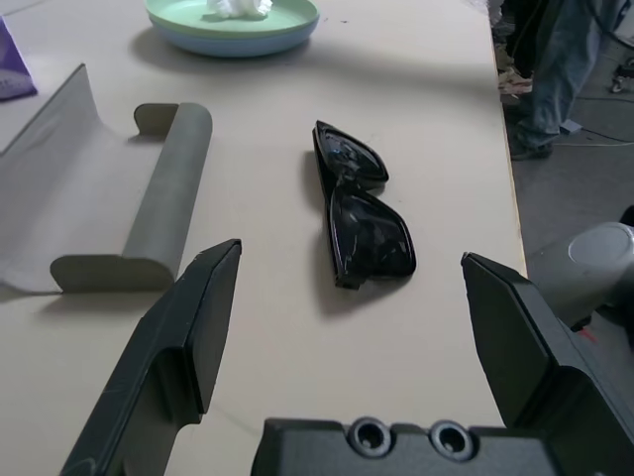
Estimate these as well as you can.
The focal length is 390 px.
The point at (x=433, y=65) is at a depth of 44 centimeters.
The point at (x=59, y=172) has a depth from the camera of 25 centimeters.
The point at (x=470, y=126) has a depth from the camera of 35 centimeters.
A string stretched from the point at (x=599, y=83) to the point at (x=433, y=65) would measure 263 centimeters.
